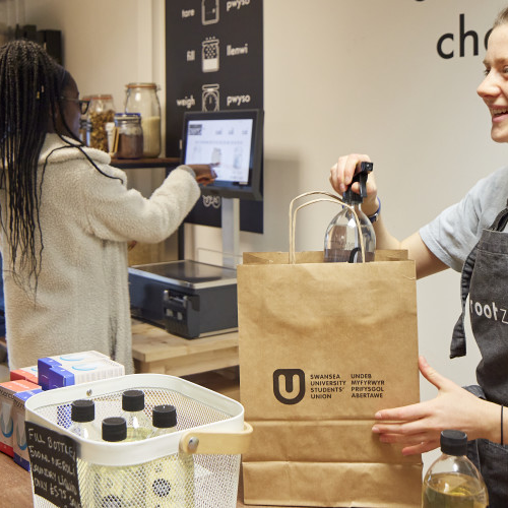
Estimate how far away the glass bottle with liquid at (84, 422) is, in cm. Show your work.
Endpoints: (84, 398), (84, 438)
Real size ≈ 5.2 cm
Size in pixels = 438 − 398 = 40 px
Focal length ≈ 880 px
Depth = focal length × real size / size in pixels = 880 × 5.2 / 40 = 114.4 cm
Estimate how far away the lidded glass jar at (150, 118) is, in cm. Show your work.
Endpoints: (143, 82), (145, 157)
Real size ≈ 33.7 cm
Size in pixels = √((145 − 143)² + (157 − 82)²) = 75 px
Depth = focal length × real size / size in pixels = 880 × 33.7 / 75 = 395.4 cm
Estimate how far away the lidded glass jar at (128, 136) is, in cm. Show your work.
Endpoints: (129, 112), (128, 159)
Real size ≈ 20.2 cm
Size in pixels = √((129 − 128)² + (159 − 112)²) = 47 px
Depth = focal length × real size / size in pixels = 880 × 20.2 / 47 = 378.2 cm
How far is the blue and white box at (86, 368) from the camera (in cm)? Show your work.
Endpoints: (38, 380), (123, 366)
Real size ≈ 15.5 cm
Size in pixels = √((123 − 38)² + (380 − 366)²) = 86 px
Depth = focal length × real size / size in pixels = 880 × 15.5 / 86 = 158.6 cm
